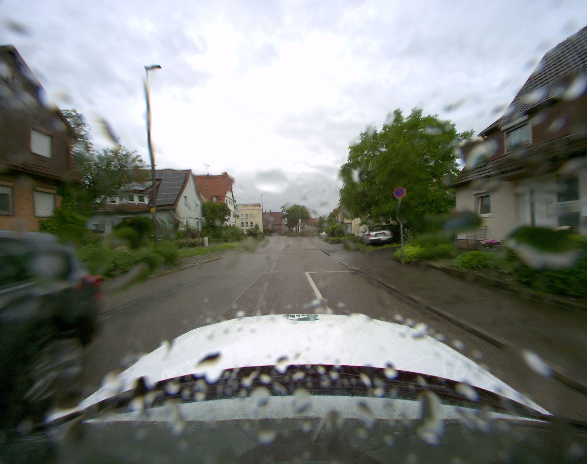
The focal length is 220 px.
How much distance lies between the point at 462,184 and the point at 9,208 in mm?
21116

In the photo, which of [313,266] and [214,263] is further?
[214,263]

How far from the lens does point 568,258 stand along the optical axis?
12.3ft

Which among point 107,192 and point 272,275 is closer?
point 272,275

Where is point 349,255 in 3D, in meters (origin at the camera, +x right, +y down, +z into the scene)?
(3.13, 1.45, 13.19)

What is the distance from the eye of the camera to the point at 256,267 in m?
9.94

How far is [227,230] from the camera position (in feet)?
105

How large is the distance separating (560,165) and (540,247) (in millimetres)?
3936

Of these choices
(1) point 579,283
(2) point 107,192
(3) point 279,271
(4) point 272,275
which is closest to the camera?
(1) point 579,283

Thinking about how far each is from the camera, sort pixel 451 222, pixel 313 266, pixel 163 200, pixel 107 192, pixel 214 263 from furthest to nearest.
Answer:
pixel 163 200 → pixel 107 192 → pixel 451 222 → pixel 214 263 → pixel 313 266

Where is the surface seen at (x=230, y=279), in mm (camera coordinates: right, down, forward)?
(-2245, 1604, 7365)

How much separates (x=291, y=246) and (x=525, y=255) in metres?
19.8

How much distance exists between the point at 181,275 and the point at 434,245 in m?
9.80

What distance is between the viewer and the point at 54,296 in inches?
78.9

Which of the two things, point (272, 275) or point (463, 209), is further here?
point (463, 209)

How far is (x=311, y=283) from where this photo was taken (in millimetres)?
6690

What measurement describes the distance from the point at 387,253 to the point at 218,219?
22607 mm

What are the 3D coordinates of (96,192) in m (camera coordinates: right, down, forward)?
(-12.26, -2.28, 13.39)

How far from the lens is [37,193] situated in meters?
9.59

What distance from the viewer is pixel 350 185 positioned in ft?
47.6

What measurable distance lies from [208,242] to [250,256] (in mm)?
11468

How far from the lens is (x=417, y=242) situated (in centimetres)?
914

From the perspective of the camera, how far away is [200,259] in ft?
37.7
